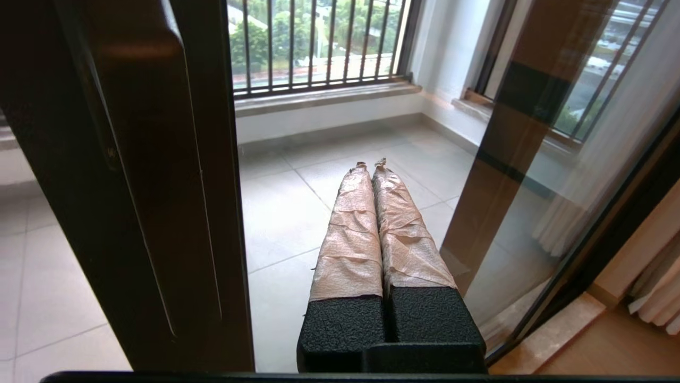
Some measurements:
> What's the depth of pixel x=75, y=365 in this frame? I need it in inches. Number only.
35.0
